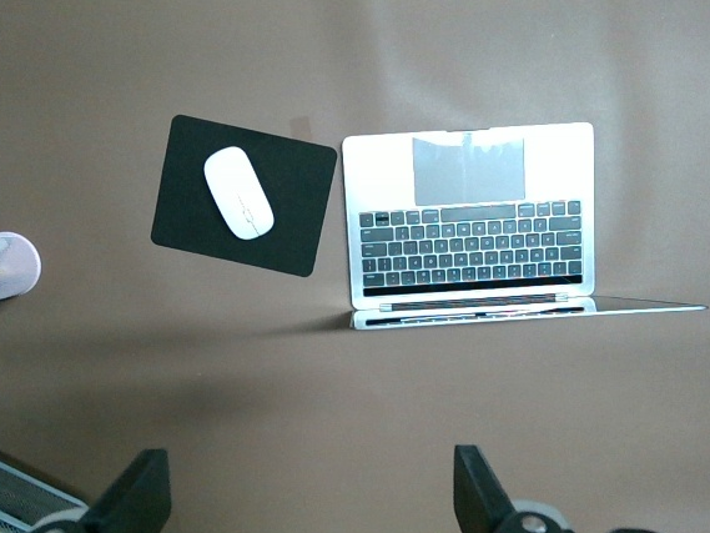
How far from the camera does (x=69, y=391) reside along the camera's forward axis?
612mm

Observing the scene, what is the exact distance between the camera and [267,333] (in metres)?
0.61

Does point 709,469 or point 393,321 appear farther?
point 709,469

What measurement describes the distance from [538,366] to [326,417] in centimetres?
27.9

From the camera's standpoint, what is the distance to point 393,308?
23.76 inches

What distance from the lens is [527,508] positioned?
0.63 m

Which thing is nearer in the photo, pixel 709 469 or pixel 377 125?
pixel 377 125

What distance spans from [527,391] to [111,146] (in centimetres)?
60.5

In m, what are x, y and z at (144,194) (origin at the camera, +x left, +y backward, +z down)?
(0.261, -0.592, -0.089)

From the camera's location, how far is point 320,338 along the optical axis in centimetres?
61.1

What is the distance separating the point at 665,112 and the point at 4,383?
2.946ft

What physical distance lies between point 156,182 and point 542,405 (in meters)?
0.56

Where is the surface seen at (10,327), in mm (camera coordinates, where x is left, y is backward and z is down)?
(442, -604, 78)

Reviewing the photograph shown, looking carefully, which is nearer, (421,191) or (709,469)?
(421,191)

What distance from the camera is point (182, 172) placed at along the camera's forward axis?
590mm

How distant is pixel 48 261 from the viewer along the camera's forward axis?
1.962 ft

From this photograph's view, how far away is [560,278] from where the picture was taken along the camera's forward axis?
60.2 cm

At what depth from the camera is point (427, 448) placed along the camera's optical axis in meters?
0.63

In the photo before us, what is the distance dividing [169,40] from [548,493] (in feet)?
2.45

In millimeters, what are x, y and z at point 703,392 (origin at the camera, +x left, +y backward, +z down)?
(-448, -623, 162)

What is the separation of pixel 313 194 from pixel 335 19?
20.8cm
